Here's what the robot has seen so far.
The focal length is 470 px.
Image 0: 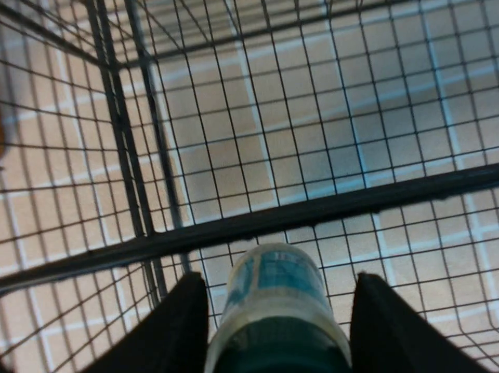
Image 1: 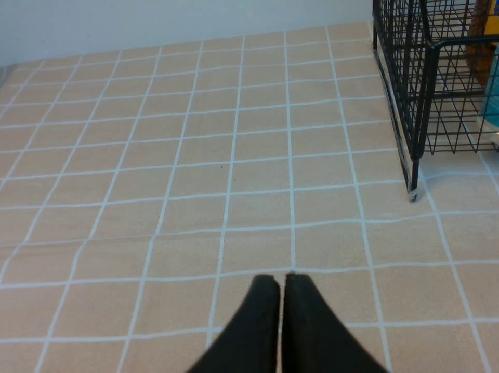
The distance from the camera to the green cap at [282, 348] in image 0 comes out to 3 inches.
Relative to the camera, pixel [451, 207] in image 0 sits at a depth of 9 inches.
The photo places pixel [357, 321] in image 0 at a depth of 4 inches.
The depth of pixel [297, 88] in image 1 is 18 inches.
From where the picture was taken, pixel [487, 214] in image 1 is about 12 inches away.
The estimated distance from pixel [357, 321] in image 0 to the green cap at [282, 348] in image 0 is 1 inch.
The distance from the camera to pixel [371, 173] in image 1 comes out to 14 inches.
